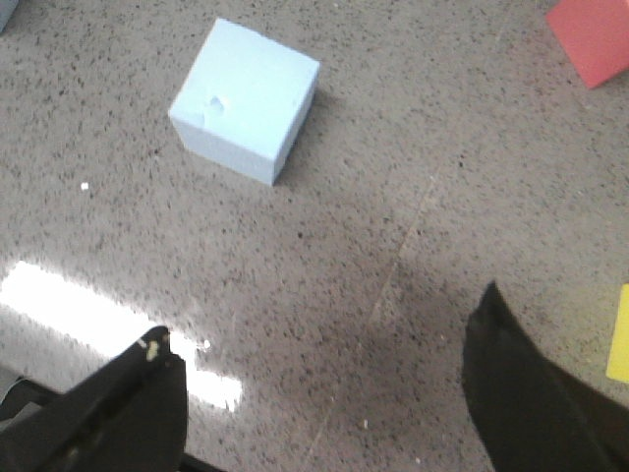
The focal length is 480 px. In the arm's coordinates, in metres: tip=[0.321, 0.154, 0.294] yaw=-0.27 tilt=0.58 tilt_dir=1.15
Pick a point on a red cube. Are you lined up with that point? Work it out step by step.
Red cube: pixel (591, 29)
Spot straight below the gripper: (294, 340)
Error right in the picture ~ 0.194 m
Error up in the picture ~ 0.193 m
Picture right, in the arm's axes = (cos(yaw), sin(yaw)) = (cos(-0.27), sin(-0.27)) = (0.964, -0.267)
Picture up, in the arm's axes = (-sin(yaw), cos(yaw)) = (0.267, 0.964)
Move = error right * picture right + error up * picture up = 0.194 * (0.964, -0.267) + 0.193 * (0.267, 0.964) = (0.239, 0.134) m
Target = tip + move = (0.321, 0.154) + (0.239, 0.134) = (0.560, 0.288) m
Distance to move = sqrt(0.239**2 + 0.134**2) = 0.274 m
Lined up (within 0.02 m)? 0.274 >= 0.02, so no
